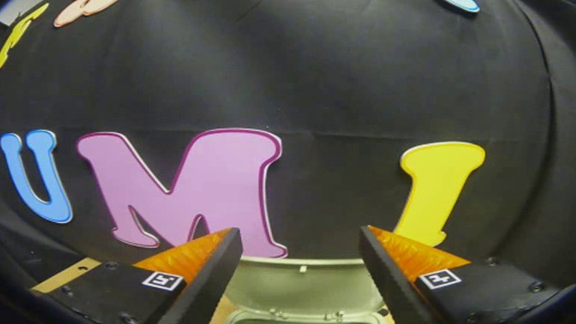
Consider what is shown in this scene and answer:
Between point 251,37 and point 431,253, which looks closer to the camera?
point 431,253

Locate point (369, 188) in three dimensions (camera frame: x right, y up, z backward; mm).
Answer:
(122, -45, -324)

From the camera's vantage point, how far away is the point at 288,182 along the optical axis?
318 millimetres

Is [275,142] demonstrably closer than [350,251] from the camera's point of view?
Yes

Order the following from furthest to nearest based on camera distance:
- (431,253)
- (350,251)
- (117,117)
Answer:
(350,251)
(117,117)
(431,253)

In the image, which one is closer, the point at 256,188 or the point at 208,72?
the point at 208,72

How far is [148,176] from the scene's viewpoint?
0.308 meters

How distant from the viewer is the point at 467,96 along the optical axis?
26.9 cm

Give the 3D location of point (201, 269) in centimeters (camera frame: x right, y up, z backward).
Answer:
(-4.2, -5.8, -9.0)

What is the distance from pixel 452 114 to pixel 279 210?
12.83 inches

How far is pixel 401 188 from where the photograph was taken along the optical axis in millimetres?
325

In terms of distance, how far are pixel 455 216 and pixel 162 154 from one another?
0.554 meters

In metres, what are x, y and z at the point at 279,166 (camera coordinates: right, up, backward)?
(-0.012, -0.007, -0.310)

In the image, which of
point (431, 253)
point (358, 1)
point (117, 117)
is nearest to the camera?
point (431, 253)

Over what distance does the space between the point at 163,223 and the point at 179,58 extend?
0.305 m

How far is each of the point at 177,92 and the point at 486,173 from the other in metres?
0.578

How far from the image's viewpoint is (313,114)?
11.27 inches

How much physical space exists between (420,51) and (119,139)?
492 millimetres

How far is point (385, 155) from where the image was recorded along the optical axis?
0.305 meters

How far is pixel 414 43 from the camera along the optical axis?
0.801 ft

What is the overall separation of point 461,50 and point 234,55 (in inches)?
14.36

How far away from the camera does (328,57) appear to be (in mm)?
260

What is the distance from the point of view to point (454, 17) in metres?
0.209
